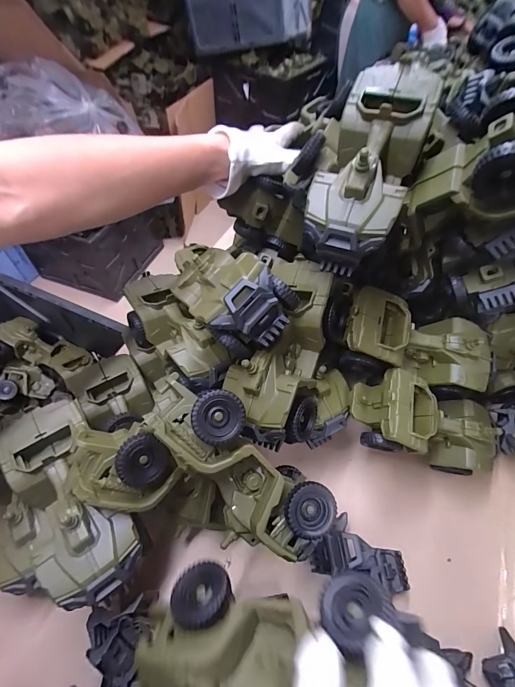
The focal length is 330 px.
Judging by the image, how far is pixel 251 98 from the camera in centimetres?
147.1

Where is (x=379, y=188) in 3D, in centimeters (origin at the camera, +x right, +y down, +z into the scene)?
(10.1, -12.9, 27.7)

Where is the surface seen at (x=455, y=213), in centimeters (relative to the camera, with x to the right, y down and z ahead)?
(20.2, -13.2, 34.0)

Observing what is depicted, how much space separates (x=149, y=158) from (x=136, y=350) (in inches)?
9.41

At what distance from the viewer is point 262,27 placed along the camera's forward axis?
1467 mm

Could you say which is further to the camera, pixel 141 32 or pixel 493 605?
pixel 141 32

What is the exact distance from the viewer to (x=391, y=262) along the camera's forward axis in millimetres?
397

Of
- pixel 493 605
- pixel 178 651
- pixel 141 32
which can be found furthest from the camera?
pixel 141 32

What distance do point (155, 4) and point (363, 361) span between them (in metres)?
1.76

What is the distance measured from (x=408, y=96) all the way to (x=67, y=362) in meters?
0.72

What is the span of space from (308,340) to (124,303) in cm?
132.9

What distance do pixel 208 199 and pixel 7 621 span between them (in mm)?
1805

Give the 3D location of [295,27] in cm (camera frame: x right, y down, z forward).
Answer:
(19.2, -159.0, 167.3)

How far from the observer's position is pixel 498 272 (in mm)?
356

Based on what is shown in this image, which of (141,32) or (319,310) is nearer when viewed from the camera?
(319,310)

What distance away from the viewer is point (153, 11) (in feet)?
4.45

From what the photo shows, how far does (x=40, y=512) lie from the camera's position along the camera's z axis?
0.33 meters

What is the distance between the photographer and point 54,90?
112.7 cm

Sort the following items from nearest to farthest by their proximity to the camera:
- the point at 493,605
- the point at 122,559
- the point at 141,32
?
the point at 122,559 → the point at 493,605 → the point at 141,32

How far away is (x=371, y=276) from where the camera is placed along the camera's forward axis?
41.3cm

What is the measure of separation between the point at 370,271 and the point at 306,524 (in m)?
0.29

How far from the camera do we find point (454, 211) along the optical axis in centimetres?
33.7
